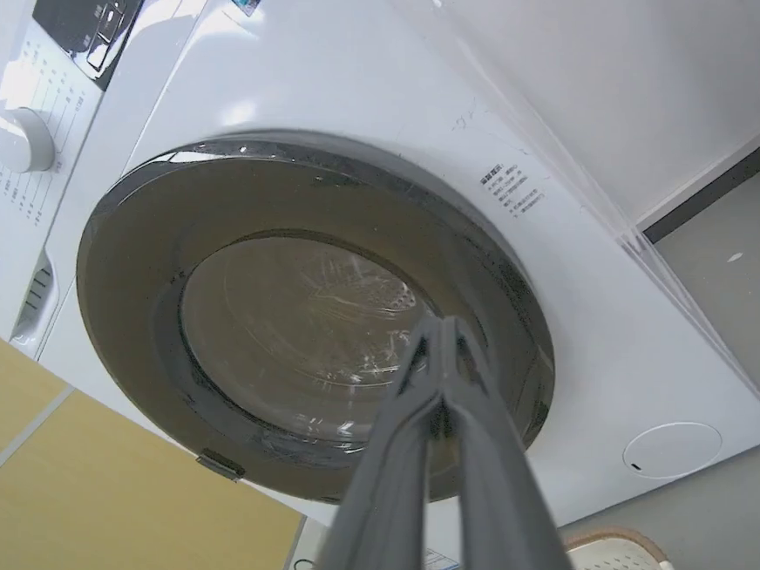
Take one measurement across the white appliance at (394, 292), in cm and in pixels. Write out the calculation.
Physical span: about 81.5 cm
Endpoints: (11, 61), (690, 472)
Apparent span = sqrt((690 - 11)^2 + (472 - 61)^2) = 794 px
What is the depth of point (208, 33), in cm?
30.0
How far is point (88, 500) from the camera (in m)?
0.901
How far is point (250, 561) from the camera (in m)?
1.076
